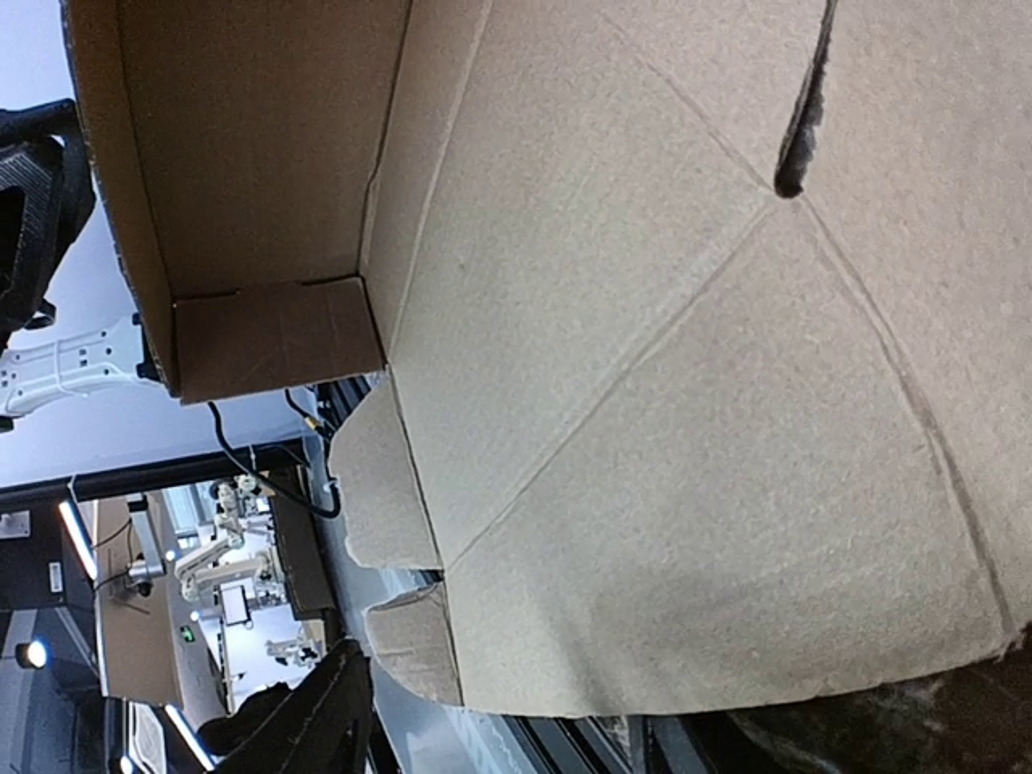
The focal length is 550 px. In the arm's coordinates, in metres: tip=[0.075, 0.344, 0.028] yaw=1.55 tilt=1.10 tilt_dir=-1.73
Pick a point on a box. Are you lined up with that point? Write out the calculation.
Box: pixel (694, 257)
Going straight down, the gripper lands at: (604, 628)
Error right in the image ≈ 0.011 m
Error up in the image ≈ 0.073 m
Image right, in the arm's axes = (cos(yaw), sin(yaw)) = (cos(1.55), sin(1.55)) = (0.021, 1.000)
Image up, in the arm's axes = (-sin(yaw), cos(yaw)) = (-1.000, 0.021)
Move = error right × image right + error up × image up = 0.011 × (0.021, 1.000) + 0.073 × (-1.000, 0.021) = (-0.073, 0.013) m
New position = tip + move = (0.075, 0.344) + (-0.073, 0.013) = (0.002, 0.357) m
Length of the move = √((-0.073)² + 0.013²) = 0.074 m
Lined up (within 0.02 m)? 0.074 ≥ 0.02, so no
